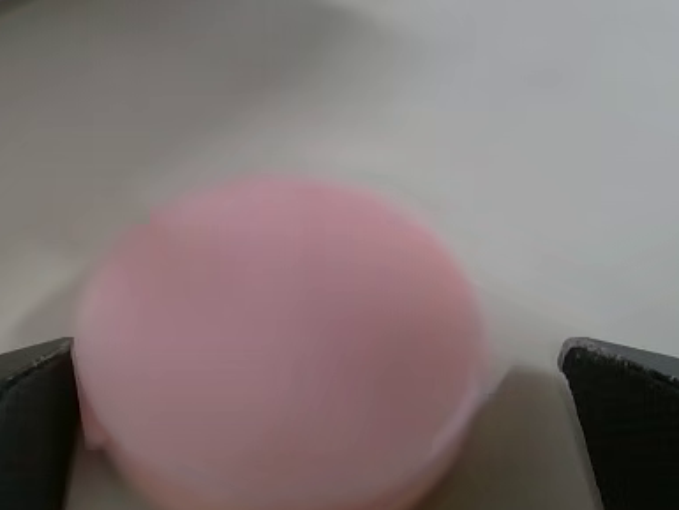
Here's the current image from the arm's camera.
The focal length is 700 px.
(1) Is the makeup sponge seen at column 283, row 360 at less than 12 cm from the camera? Return a boolean.
Solution: True
(2) How far back from the lens is pixel column 156, row 468?
Solution: It's roughly 7.8 cm from the lens.
(3) Depth estimate for pixel column 434, row 355, please.
Solution: 8.7 cm.
(4) Range to pixel column 358, row 18?
Solution: 17.3 cm from the camera.
(5) The makeup sponge seen at column 283, row 360 to pixel column 434, row 355, how far?
Solution: Roughly 1.9 cm.
(6) Check: pixel column 205, row 413 nearer than 3 cm to camera? Return a boolean.
Solution: False
